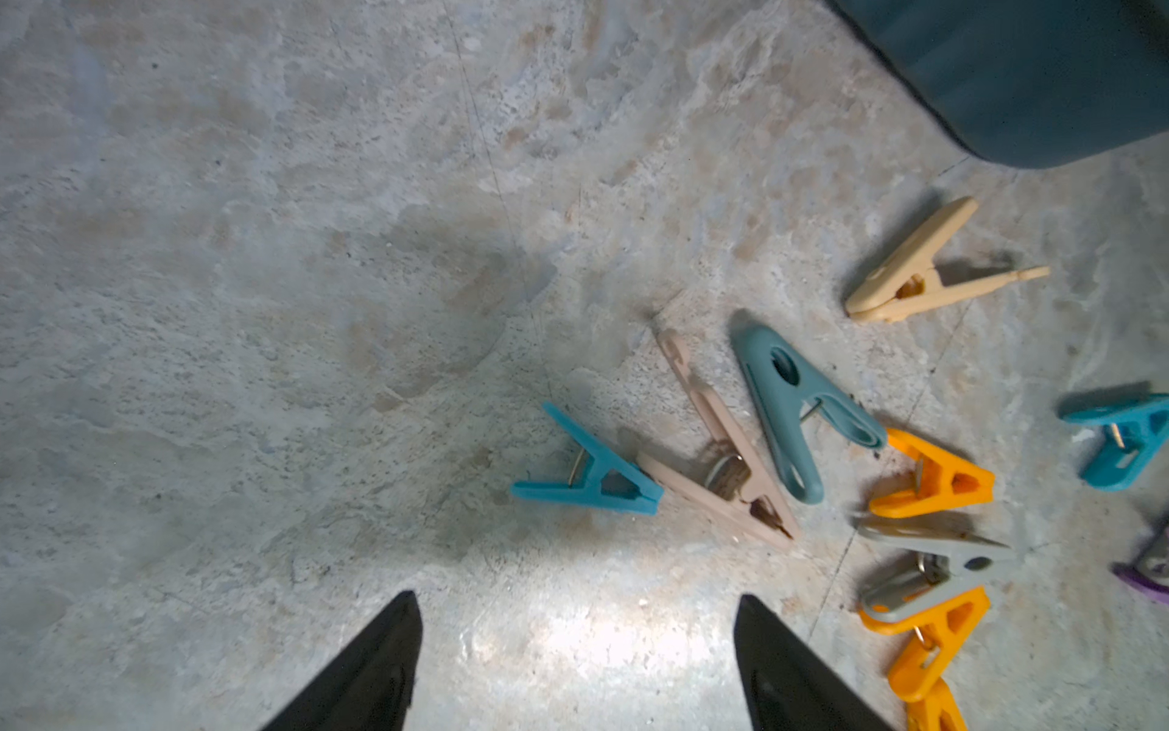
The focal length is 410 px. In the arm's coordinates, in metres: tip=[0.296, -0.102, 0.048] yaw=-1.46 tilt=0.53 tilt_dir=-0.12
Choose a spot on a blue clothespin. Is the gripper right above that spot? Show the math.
Blue clothespin: pixel (606, 470)
Spot straight below the gripper: (561, 540)
Error right in the image ≈ 0.014 m
Error up in the image ≈ 0.023 m
Image right, in the arm's axes = (cos(yaw), sin(yaw)) = (cos(-1.46), sin(-1.46)) = (0.111, -0.994)
Image up, in the arm's axes = (-sin(yaw), cos(yaw)) = (0.994, 0.111)
Move = error right × image right + error up × image up = 0.014 × (0.111, -0.994) + 0.023 × (0.994, 0.111) = (0.024, -0.011) m
New position = tip + move = (0.296, -0.102) + (0.024, -0.011) = (0.320, -0.113) m
Length of the move = √(0.024² + (-0.011)²) = 0.026 m
Lined up (within 0.02 m)? 0.026 ≥ 0.02, so no
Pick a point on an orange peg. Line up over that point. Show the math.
Orange peg: pixel (956, 483)
Spot straight below the gripper: (561, 540)
Error right in the image ≈ 0.150 m
Error up in the image ≈ 0.012 m
Image right, in the arm's axes = (cos(yaw), sin(yaw)) = (cos(-1.46), sin(-1.46)) = (0.111, -0.994)
Image up, in the arm's axes = (-sin(yaw), cos(yaw)) = (0.994, 0.111)
Move = error right × image right + error up × image up = 0.150 × (0.111, -0.994) + 0.012 × (0.994, 0.111) = (0.029, -0.148) m
New position = tip + move = (0.296, -0.102) + (0.029, -0.148) = (0.325, -0.250) m
Length of the move = √(0.029² + (-0.148)²) = 0.151 m
Lined up before the move (within 0.02 m)? 0.151 ≥ 0.02, so no
